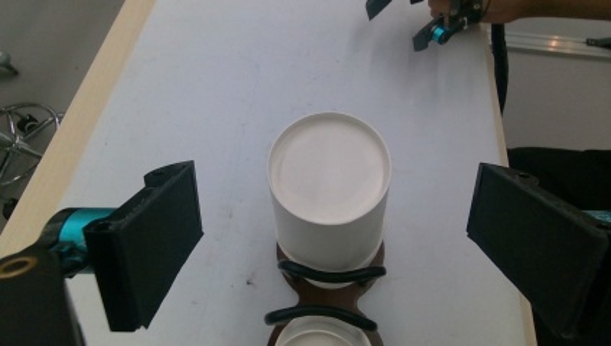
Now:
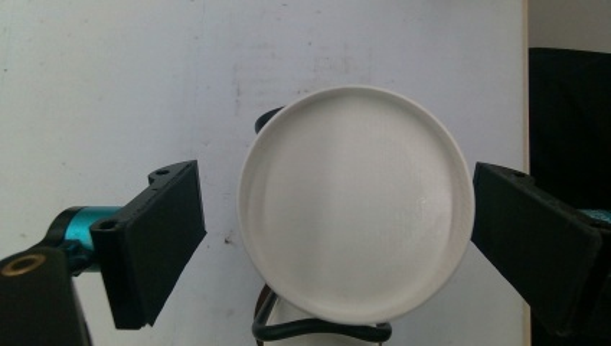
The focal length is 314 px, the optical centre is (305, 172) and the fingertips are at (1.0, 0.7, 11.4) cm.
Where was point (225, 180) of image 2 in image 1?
[253, 230]
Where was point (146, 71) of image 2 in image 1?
[203, 146]
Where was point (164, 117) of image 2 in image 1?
[211, 180]
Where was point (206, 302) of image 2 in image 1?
[224, 338]
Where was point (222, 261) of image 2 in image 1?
[243, 300]
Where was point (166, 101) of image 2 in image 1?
[214, 168]
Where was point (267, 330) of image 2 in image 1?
[276, 313]
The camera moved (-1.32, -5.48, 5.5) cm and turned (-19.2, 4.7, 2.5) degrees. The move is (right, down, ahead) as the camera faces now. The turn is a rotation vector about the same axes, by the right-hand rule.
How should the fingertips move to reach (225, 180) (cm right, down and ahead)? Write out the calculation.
In image 1: (253, 230)
Lens distortion: small
With the camera's turn undone = (253, 230) rotated by (19.2, -4.7, -2.5) degrees = (227, 127)
Disparity in y = 127 - 180 = -53 px
Pixels from centre = 127 - 172 = -45 px
Depth = (focal length * move down - pixels from centre * move ahead) / disparity = (314 * (-5.48) - (-45) * 5.5) / (-53) = (-1720.72 - (-247.5)) / (-53) = -1473.22 / (-53) = 27.8 cm
Right of the camera = (x - centre x) * depth / focal length = (225 - 305) * 27.8 / 314 = -7.1 cm
Down from the camera = (y - centre y) * depth / focal length = (180 - 172) * 27.8 / 314 = 0.7 cm
From the fingertips = (right, down, depth) - fingertips = (-7.1, 0.7, 27.8) - (1.0, 0.7, 11.4) = (-8.1, 0.0, 16.4) cm
If I closed now, would that point be between the fingertips? no
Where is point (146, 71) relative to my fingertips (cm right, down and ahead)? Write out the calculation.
In image 1: (203, 146)
Lens distortion: small
With the camera's turn undone = (203, 146) rotated by (19.2, -4.7, -2.5) degrees = (159, 36)
Disparity in y = 36 - 71 = -35 px
Pixels from centre = 36 - 172 = -136 px
Depth = (focal length * move down - pixels from centre * move ahead) / disparity = (314 * (-5.48) - (-136) * 5.5) / (-35) = (-1720.72 - (-748)) / (-35) = -972.72 / (-35) = 27.8 cm
Right of the camera ~ -14.3 cm
Down from the camera ~ -9.1 cm
From the fingertips = (right, down, depth) - fingertips = (-14.3, -9.1, 27.8) - (1.0, 0.7, 11.4) = (-15.3, -9.8, 16.4) cm
If I closed now, would that point be between the fingertips? no
